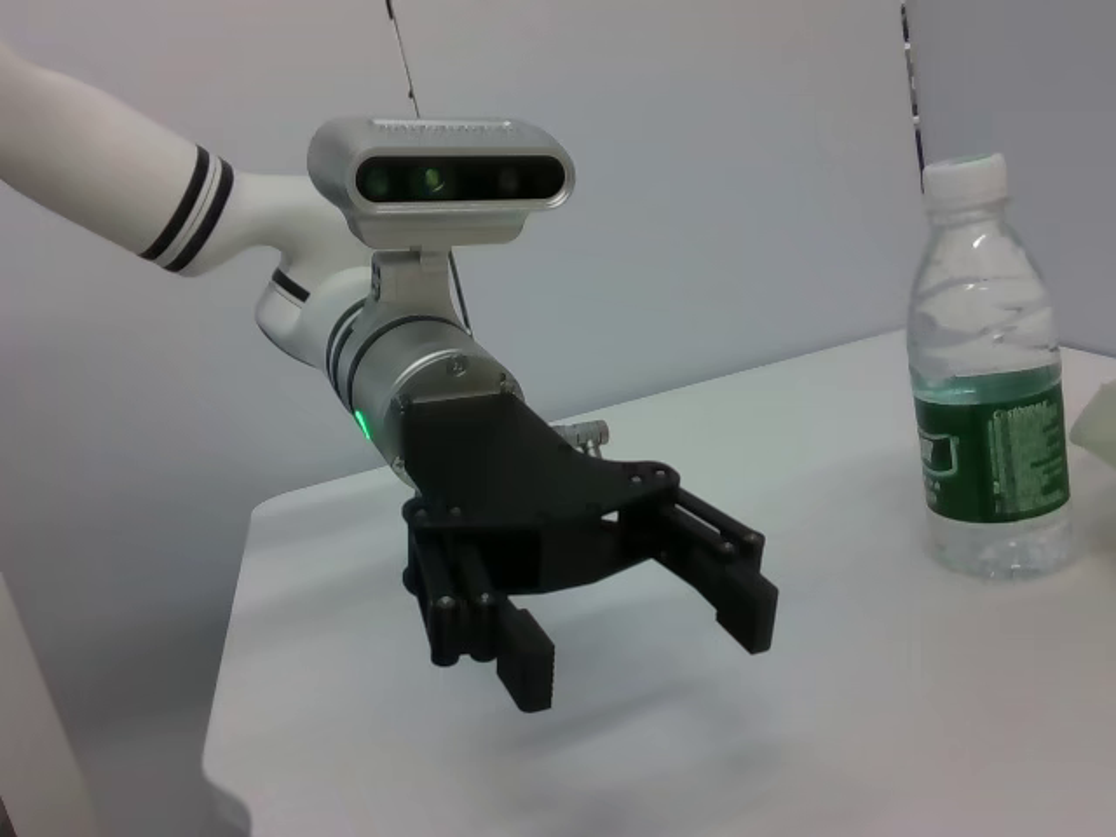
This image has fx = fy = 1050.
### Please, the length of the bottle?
Roughly 179 mm.

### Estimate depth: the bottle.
Roughly 433 mm.

